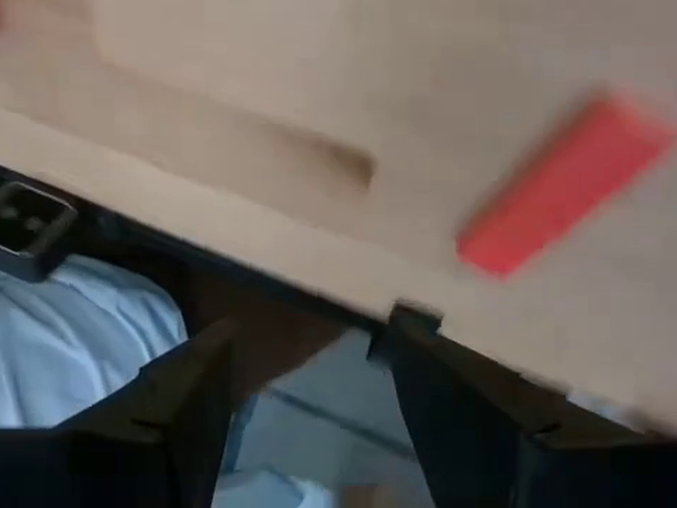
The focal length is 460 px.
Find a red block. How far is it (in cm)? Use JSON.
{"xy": [593, 161], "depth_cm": 15.7}
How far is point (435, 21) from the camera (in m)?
0.15
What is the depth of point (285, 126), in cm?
19.3
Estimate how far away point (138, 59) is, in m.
0.20
